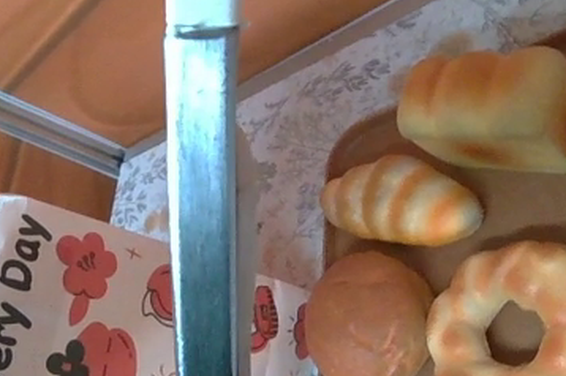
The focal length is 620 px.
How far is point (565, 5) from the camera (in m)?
0.397
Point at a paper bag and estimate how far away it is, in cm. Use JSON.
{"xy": [57, 367], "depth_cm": 34.2}
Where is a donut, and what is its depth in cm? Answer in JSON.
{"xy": [514, 335], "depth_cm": 35.0}
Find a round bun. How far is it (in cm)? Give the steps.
Pixel: (367, 323)
Opposite edges: (303, 317), (423, 327)
Size in pixels = √((423 - 303)² + (327 - 317)²) = 120 px
True size ≈ 8.1 cm
Depth = focal length · true size / size in pixels = 620 · 8.1 / 120 = 41.9 cm
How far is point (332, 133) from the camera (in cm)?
53.8
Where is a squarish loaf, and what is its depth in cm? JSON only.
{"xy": [497, 109], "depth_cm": 32.8}
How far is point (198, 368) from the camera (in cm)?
7.6
